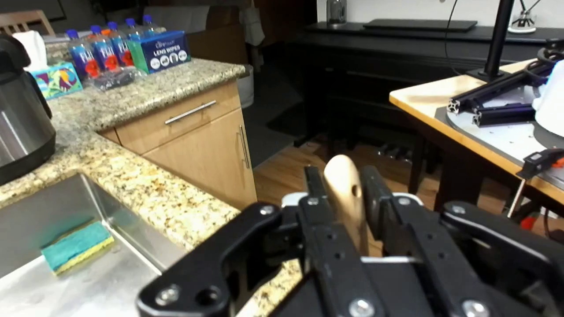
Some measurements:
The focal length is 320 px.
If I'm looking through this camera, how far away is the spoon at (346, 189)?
153 mm
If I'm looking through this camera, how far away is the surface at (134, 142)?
957 mm
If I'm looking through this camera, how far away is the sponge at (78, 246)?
643 mm
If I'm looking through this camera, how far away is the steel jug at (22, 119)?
603 mm
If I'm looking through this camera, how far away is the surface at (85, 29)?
3908 mm
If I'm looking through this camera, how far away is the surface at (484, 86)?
669 mm
